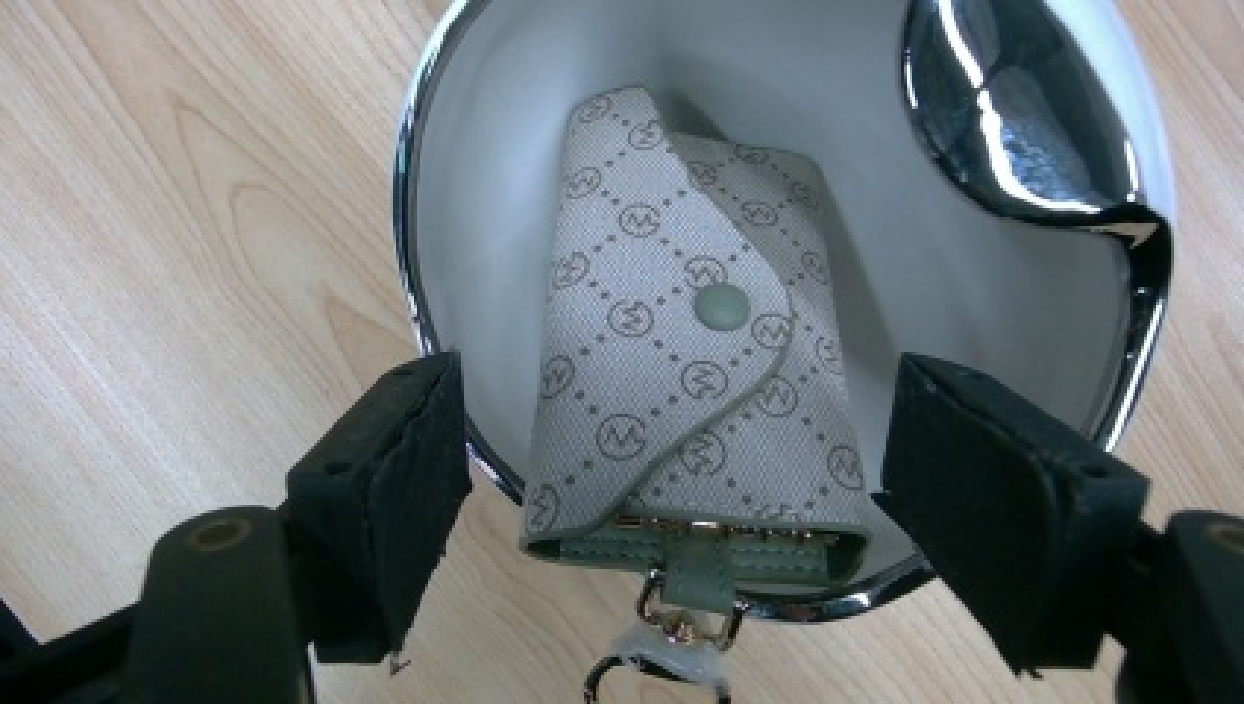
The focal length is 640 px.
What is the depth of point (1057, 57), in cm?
8.1
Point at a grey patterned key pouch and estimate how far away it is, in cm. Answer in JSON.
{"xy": [696, 476], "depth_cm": 11.2}
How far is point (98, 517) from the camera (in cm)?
18.7
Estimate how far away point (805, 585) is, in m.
0.115
